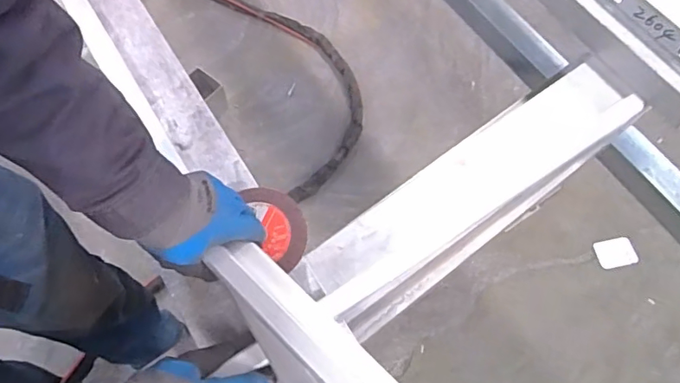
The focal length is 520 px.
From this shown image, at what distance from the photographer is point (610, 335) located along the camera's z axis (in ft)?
4.225

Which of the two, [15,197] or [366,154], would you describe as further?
[366,154]

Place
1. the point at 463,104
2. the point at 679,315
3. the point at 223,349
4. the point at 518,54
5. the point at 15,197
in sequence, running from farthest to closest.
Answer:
the point at 463,104, the point at 679,315, the point at 518,54, the point at 15,197, the point at 223,349

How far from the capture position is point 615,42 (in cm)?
77.4

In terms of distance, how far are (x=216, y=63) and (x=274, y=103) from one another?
227mm

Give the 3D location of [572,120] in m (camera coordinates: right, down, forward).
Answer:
(0.328, -0.101, 0.737)

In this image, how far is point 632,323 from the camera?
1295mm

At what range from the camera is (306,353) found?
1.551 ft

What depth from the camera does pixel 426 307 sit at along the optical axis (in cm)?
128.5

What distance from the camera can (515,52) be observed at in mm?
1039

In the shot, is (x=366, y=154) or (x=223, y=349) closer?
(x=223, y=349)

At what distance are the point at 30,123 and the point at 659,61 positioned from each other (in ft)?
2.559

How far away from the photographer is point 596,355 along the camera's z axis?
4.166 ft

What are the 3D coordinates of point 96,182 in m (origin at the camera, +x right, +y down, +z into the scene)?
(-0.205, -0.008, 0.439)

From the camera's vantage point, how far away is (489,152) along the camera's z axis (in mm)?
740

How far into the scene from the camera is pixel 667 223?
2.914 ft

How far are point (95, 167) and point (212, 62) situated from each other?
1188mm

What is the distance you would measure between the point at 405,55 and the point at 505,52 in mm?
567

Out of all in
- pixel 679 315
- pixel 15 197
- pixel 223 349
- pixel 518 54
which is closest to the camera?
pixel 223 349

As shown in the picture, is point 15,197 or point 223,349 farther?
point 15,197

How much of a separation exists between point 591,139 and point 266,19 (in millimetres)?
1148

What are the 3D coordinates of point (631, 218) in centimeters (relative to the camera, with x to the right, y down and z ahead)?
(77.7, 7.2, 138.6)
